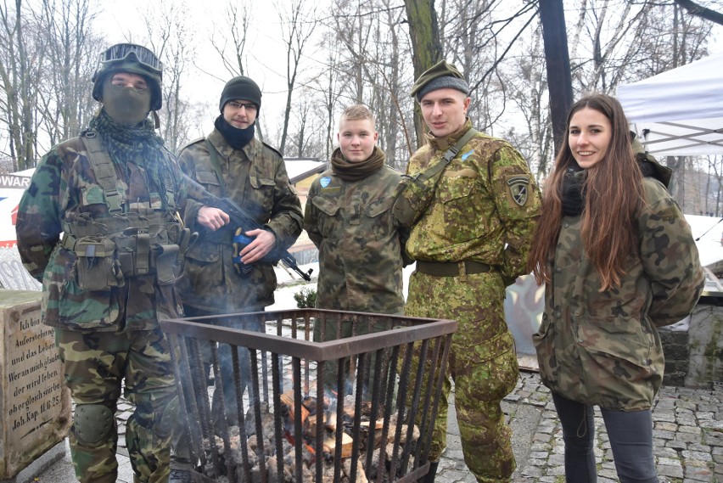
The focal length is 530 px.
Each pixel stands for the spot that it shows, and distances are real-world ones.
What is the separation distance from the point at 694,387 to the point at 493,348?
3.78 meters

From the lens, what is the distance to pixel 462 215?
102 inches

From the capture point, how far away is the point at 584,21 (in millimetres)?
14094

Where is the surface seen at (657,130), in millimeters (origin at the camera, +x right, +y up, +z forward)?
(4425, 1663, 7922)

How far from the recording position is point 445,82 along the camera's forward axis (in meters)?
2.60

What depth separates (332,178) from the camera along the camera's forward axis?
343 cm

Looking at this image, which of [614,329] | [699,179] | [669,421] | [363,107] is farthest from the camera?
[699,179]

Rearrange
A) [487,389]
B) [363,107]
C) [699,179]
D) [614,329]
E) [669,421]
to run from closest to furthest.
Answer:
[614,329] → [487,389] → [363,107] → [669,421] → [699,179]

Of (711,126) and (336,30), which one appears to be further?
(336,30)

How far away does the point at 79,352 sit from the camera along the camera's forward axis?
2439mm

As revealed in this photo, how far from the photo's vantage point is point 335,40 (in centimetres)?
1152

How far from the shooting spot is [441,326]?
1.95 m

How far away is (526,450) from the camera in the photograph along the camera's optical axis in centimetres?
367

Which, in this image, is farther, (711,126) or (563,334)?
(711,126)

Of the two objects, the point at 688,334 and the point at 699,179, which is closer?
the point at 688,334

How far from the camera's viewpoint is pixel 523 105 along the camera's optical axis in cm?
2097

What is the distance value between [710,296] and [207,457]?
194 inches

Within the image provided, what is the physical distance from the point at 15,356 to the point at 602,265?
3.10 m

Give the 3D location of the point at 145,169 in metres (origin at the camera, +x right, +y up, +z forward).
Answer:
(-1.07, 0.36, 2.62)

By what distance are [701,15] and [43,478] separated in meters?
7.92

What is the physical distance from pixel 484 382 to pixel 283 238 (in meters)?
1.52

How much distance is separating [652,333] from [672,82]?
13.4ft

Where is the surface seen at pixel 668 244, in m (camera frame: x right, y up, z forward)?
(1.17, -0.01, 2.01)
